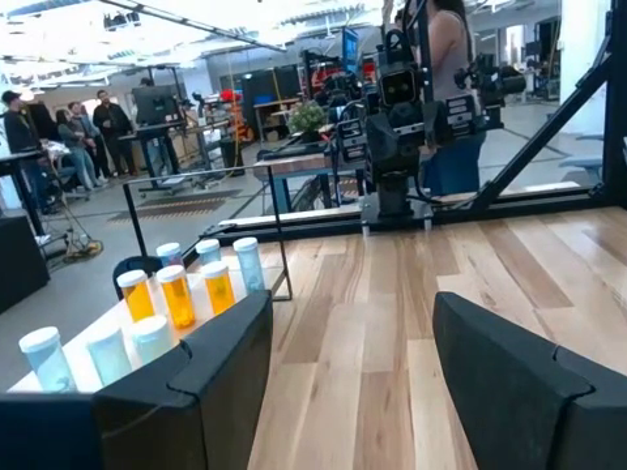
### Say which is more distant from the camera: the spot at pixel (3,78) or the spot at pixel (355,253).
The spot at pixel (3,78)

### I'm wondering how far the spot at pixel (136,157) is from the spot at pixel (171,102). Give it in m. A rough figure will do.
0.9 m

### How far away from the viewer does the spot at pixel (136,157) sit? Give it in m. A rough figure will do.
5.1 m

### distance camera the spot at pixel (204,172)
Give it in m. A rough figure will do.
5.0 m

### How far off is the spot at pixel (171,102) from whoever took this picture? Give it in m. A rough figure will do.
4.7 m

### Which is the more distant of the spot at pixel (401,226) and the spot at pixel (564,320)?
The spot at pixel (401,226)

